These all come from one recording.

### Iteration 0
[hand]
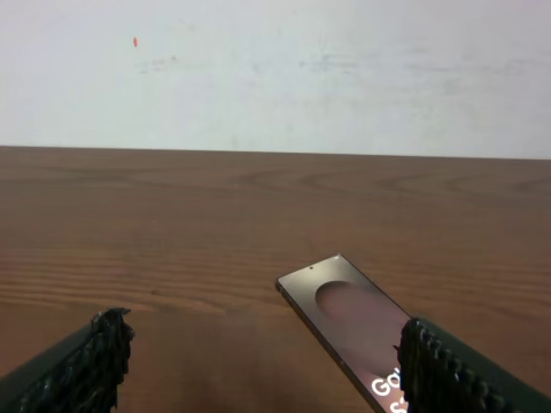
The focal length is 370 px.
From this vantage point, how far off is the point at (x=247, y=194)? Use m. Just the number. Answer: 0.496

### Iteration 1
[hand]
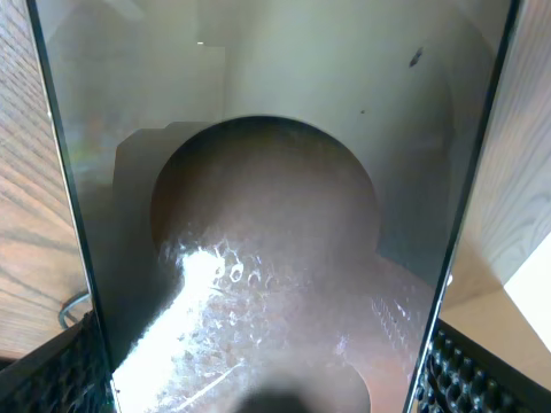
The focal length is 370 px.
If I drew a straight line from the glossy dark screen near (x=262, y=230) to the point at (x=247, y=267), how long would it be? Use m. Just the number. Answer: 0.010
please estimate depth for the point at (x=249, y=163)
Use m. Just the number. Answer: 0.076
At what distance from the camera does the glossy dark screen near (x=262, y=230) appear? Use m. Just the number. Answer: 0.081

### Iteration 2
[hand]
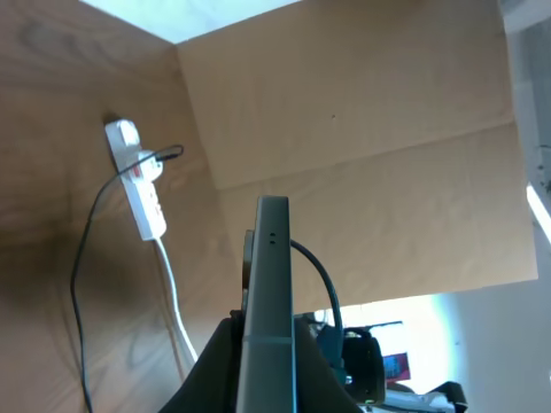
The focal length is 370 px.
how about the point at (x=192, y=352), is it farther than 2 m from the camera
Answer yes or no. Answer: No

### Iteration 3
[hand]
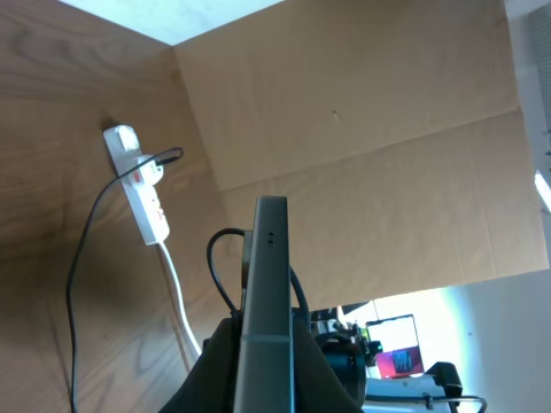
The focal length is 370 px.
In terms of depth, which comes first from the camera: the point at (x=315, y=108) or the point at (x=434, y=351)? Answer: point at (x=315, y=108)
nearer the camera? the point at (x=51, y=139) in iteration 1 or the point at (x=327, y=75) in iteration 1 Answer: point at (x=327, y=75) in iteration 1
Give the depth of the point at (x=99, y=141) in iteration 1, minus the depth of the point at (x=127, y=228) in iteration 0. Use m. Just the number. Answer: -0.346
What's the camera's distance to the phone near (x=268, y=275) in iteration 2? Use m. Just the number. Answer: 0.092
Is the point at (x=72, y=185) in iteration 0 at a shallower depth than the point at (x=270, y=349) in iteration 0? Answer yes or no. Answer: No
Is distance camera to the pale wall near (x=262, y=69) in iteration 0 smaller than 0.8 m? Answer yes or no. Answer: Yes
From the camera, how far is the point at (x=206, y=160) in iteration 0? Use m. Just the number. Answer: 0.586
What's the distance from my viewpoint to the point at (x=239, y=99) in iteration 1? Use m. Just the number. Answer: 0.071
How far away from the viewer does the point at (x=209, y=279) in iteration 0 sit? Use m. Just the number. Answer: 0.354
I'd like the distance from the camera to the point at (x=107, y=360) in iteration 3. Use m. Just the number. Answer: 0.482
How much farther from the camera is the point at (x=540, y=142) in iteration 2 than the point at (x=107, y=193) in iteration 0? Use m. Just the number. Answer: 2.636
